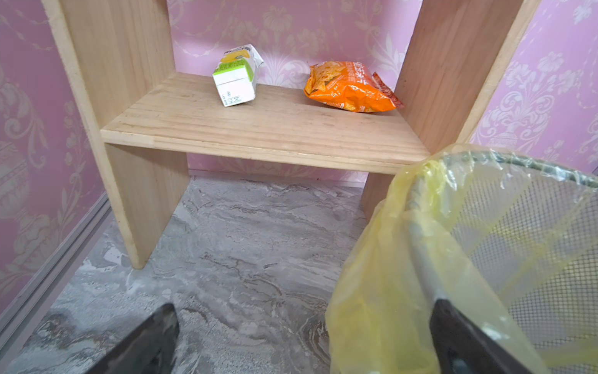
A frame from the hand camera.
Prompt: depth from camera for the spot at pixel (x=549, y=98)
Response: 54.4cm

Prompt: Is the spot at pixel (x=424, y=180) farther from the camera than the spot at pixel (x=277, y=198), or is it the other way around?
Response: the spot at pixel (x=277, y=198)

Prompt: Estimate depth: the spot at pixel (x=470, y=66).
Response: 25.4cm

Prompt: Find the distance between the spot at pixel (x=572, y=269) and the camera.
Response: 22.0cm

